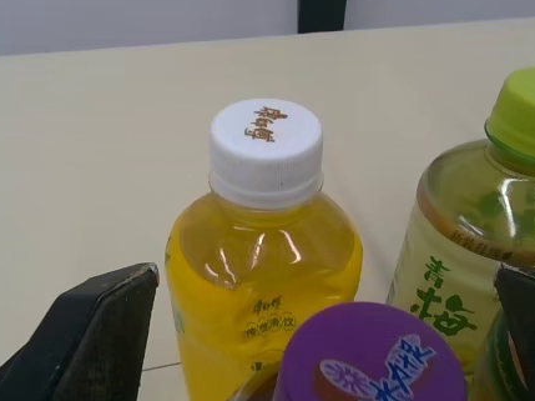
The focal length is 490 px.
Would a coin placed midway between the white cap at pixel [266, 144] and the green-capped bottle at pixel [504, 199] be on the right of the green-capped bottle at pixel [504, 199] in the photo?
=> No
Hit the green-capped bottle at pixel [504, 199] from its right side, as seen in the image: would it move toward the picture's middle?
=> Yes
